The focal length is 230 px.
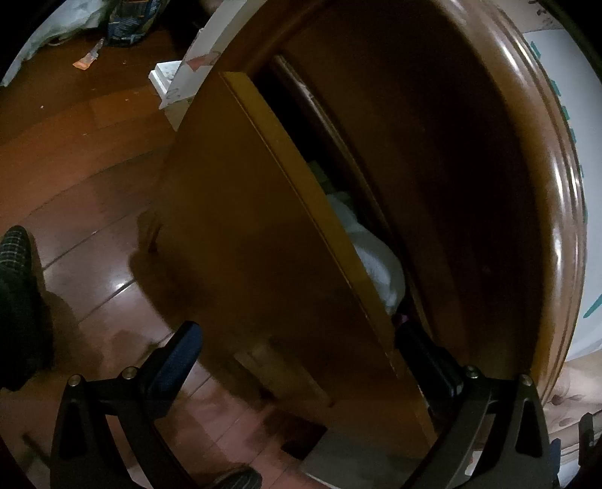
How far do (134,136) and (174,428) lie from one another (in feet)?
1.971

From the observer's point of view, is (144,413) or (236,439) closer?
(144,413)

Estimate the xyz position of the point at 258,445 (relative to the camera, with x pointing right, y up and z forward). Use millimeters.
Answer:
(-94, -430, 388)

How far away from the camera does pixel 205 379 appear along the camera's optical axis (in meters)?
0.366

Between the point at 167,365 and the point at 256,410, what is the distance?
1.499 feet

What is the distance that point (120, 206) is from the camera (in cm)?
33.4

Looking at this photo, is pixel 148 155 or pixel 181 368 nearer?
pixel 181 368

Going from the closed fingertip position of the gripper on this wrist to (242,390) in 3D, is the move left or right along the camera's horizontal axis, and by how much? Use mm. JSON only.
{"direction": "left", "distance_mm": 117}

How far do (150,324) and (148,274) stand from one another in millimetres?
89

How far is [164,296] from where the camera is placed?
36.8cm

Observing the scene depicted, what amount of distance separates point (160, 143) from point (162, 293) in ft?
1.068

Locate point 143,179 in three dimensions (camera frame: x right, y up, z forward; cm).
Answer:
(-31.6, 15.2, 37.1)

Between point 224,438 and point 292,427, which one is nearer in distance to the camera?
point 224,438

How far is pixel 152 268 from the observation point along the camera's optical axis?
36.3 cm

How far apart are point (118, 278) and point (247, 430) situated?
1.317 ft

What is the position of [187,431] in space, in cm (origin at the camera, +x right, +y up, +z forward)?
(-21.6, -33.8, 30.9)

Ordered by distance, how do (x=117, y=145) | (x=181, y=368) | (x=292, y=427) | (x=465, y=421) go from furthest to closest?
(x=292, y=427) > (x=117, y=145) > (x=181, y=368) > (x=465, y=421)

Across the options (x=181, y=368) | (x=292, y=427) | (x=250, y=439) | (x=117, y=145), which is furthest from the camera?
(x=292, y=427)

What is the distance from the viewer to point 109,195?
317 mm

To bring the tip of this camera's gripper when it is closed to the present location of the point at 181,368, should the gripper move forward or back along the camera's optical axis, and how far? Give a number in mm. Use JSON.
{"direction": "back", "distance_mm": 54}

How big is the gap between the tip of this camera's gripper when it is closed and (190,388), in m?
0.365

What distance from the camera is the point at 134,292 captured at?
0.330m

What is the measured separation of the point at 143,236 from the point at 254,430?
465 millimetres

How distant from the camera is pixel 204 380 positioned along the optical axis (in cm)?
36.4

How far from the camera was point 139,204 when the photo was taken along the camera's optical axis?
361 mm

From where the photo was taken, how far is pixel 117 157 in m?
0.332

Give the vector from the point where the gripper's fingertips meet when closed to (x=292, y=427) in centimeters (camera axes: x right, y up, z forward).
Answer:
(-1.8, -38.5, 32.2)
